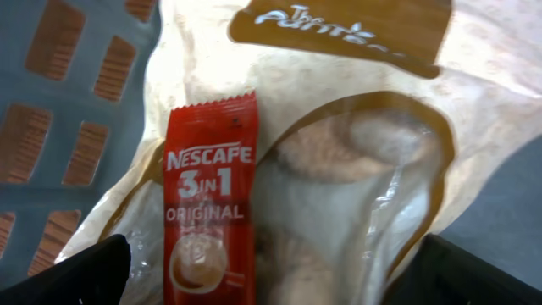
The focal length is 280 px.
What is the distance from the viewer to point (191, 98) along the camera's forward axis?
10.6 centimetres

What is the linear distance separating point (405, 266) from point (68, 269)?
9.5cm

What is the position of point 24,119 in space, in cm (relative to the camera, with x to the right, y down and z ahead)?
(-8.2, -1.1, 9.1)

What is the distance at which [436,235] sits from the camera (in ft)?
0.286

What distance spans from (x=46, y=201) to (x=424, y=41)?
14.7cm

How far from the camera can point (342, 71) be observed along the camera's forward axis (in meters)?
0.094

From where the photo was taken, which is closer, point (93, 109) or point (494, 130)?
point (494, 130)

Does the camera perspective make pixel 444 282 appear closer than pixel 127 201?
Yes

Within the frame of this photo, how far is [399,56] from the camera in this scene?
0.297 feet

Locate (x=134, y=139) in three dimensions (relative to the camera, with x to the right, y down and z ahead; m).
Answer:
(-0.061, -0.006, 0.121)

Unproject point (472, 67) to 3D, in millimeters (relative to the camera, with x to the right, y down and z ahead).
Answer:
(63, -27, 86)

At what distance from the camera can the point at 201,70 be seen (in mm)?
107

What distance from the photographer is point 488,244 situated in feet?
0.298

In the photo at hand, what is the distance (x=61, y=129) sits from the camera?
101mm

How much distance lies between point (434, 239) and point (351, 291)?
0.099 ft

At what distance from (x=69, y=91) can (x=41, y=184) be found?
0.035 metres

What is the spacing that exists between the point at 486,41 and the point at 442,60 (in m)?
0.015

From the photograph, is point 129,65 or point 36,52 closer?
point 36,52

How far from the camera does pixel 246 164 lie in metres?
0.082

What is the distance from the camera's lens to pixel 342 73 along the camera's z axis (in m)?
0.094

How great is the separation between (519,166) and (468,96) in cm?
2.9

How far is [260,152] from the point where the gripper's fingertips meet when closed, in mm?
34

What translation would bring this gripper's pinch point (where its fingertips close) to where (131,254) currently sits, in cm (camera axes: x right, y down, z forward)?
(-4.9, 0.2, 0.2)

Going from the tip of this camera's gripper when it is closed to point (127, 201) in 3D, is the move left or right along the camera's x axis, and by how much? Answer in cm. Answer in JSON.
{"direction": "left", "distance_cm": 5.5}

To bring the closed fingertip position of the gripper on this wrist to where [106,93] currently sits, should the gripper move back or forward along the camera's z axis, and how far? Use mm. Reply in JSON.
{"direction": "forward", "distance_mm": 18}
